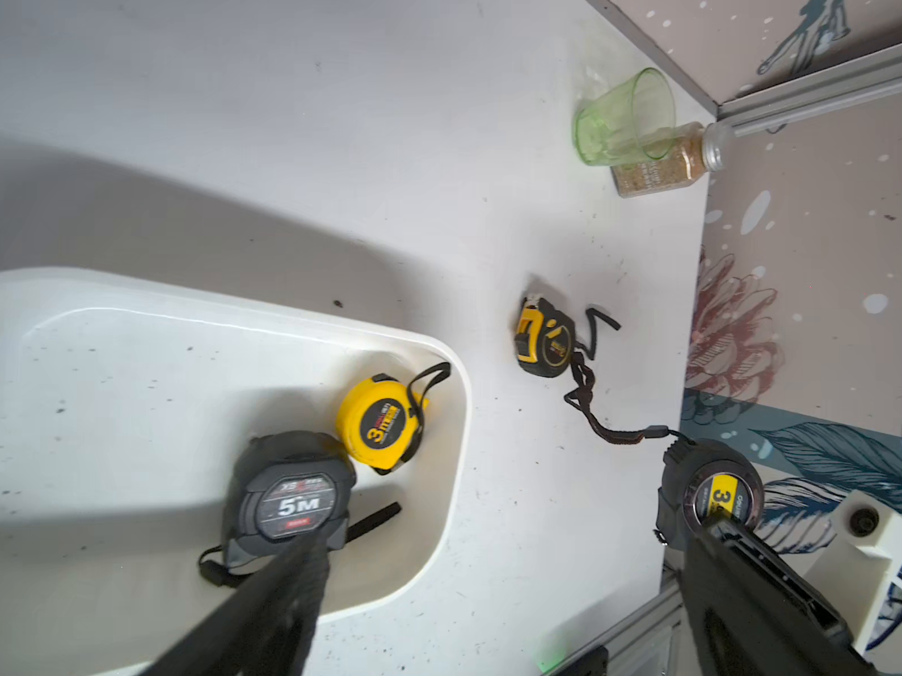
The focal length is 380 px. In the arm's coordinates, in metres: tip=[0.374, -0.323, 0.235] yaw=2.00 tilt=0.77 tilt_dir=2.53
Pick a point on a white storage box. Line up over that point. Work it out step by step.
White storage box: pixel (128, 379)
Going straight down, the gripper lands at: (302, 383)
Offset right in the picture ≈ -0.086 m
Offset up in the picture ≈ 0.015 m
Picture right, in the arm's axes = (cos(yaw), sin(yaw)) = (cos(2.00), sin(2.00)) = (-0.416, 0.909)
Picture up, in the arm's axes = (-sin(yaw), cos(yaw)) = (-0.909, -0.416)
Move = offset right × picture right + offset up × picture up = -0.086 × (-0.416, 0.909) + 0.015 × (-0.909, -0.416) = (0.022, -0.084) m
Goal = tip + move = (0.374, -0.323) + (0.022, -0.084) = (0.396, -0.407) m
Length of the move = √(0.022² + (-0.084)²) = 0.087 m
Lined up before moving (within 0.02 m)? 0.087 ≥ 0.02, so no
